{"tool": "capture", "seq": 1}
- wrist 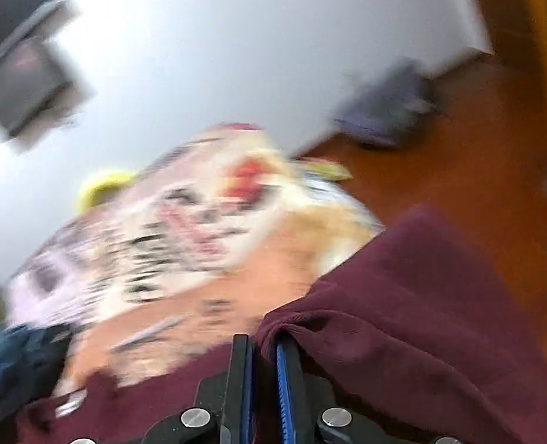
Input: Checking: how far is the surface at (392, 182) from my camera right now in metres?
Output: 1.32m
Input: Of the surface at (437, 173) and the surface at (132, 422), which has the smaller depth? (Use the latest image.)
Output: the surface at (132, 422)
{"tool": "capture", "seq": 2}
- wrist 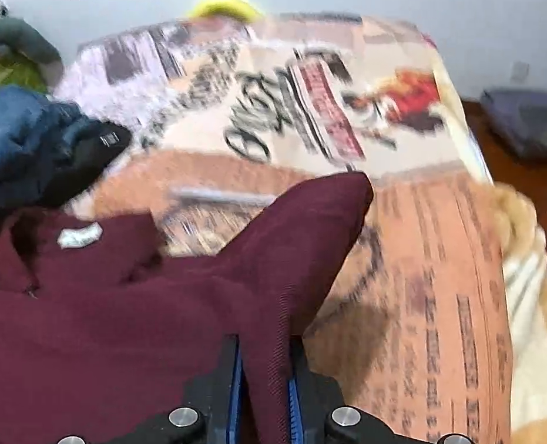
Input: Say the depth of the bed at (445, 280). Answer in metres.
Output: 0.22m
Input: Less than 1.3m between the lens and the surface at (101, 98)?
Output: yes
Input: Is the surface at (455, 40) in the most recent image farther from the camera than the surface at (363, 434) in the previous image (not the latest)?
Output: yes
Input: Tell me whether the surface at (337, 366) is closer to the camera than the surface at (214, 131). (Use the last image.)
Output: yes
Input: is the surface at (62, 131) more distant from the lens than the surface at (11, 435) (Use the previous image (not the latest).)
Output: yes
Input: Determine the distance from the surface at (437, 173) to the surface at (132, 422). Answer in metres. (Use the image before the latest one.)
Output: 1.23m
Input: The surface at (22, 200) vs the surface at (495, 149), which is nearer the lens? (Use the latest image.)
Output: the surface at (22, 200)
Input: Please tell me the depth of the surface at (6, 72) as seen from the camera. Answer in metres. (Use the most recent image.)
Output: 1.26m
